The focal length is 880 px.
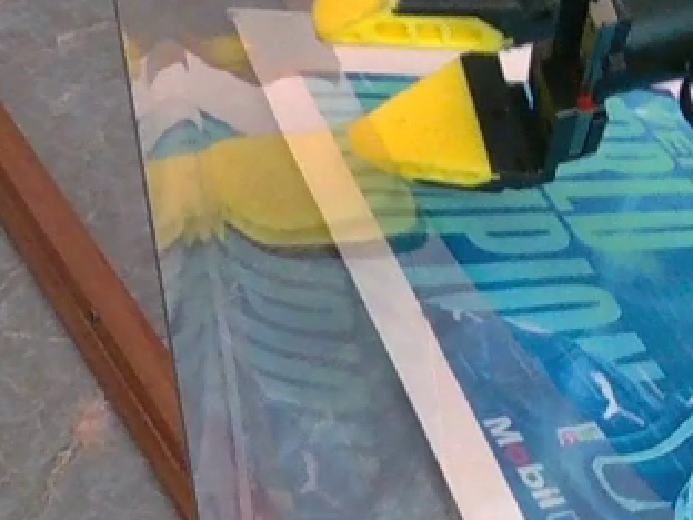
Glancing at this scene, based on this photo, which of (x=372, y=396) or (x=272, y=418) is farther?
(x=372, y=396)

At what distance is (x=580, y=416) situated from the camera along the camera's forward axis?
35.6cm

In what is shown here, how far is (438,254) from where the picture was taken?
0.39 meters

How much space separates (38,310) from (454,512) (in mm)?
160

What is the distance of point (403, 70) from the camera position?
48.1 cm

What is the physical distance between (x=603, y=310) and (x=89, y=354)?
0.23 metres

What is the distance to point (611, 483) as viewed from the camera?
0.34 m

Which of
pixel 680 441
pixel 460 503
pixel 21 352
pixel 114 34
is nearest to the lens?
pixel 21 352

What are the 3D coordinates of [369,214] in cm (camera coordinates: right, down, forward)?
(0.9, -2.0, 38.9)

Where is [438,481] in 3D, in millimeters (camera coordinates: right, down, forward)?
(31, 77, 307)

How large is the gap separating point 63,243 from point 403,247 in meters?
0.15

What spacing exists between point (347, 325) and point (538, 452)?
0.08 meters

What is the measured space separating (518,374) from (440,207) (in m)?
0.09

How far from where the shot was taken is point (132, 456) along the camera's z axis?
0.27 m

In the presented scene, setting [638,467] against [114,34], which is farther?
[114,34]

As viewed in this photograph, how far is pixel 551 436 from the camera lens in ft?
1.12

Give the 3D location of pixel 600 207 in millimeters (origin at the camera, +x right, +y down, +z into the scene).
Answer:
(125, -26, 461)

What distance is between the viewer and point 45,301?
300 millimetres

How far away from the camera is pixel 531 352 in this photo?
1.216ft

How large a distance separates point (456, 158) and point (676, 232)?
5.93 inches

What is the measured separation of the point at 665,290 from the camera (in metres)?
0.43

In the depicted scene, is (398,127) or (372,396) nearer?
(372,396)

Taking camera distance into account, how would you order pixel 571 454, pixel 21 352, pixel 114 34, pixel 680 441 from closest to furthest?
pixel 21 352, pixel 571 454, pixel 680 441, pixel 114 34
